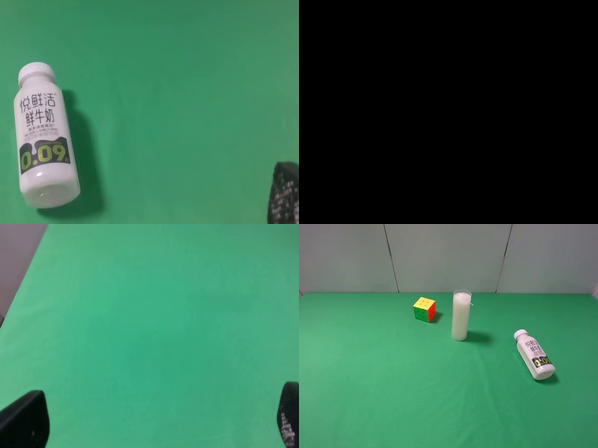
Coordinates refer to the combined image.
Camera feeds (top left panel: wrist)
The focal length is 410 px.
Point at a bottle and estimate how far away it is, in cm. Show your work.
Location: (45, 136)
Opposite edges: (16, 139), (69, 130)
Span in the image = sqrt((69 - 16)^2 + (139 - 130)^2) = 54 px
Physical span: about 5.0 cm
Distance from the camera = focal length * physical span / span in the image = 410 * 5.0 / 54 = 38.0 cm
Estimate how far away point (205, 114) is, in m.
0.465
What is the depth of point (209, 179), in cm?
40.9
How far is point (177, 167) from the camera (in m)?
0.418
